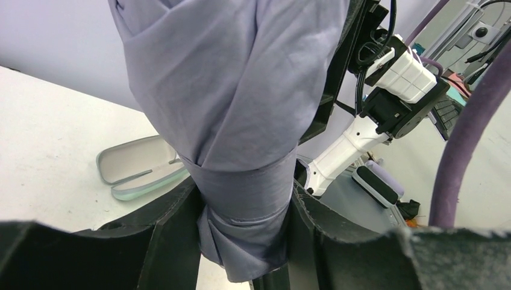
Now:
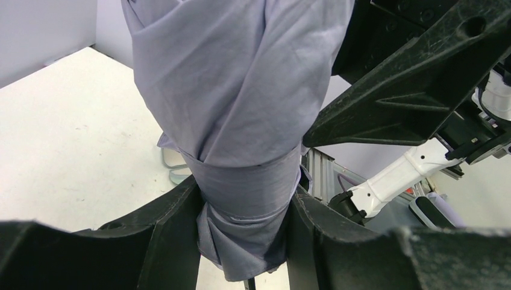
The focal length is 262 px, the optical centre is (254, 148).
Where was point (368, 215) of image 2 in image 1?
[316, 193]
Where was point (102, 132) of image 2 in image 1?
[21, 158]
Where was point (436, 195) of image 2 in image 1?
[373, 162]
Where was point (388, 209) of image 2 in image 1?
[334, 183]
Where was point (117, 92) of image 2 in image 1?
[33, 110]
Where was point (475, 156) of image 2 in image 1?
[398, 128]
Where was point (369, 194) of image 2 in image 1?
[315, 173]
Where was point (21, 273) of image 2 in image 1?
on the gripper
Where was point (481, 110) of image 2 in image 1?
hidden
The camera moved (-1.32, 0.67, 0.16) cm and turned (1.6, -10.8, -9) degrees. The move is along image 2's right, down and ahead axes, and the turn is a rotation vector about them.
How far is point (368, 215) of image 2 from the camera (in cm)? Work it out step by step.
In image 1: (316, 193)
Lens distortion: small
Without the rotation = (316, 193) rotated by (-1.6, 10.8, 9) degrees = (362, 218)
Disparity in x = 362 - 368 = -6 px, too small to triangulate
Depth by eye ≈ 51.9 cm
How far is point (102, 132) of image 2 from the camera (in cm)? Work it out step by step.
In image 1: (21, 158)
Lens distortion: small
Without the rotation = (21, 158) rotated by (-1.6, 10.8, 9) degrees = (98, 135)
Disparity in x = 98 - 102 = -4 px, too small to triangulate
Depth by eye ≈ 56.6 cm
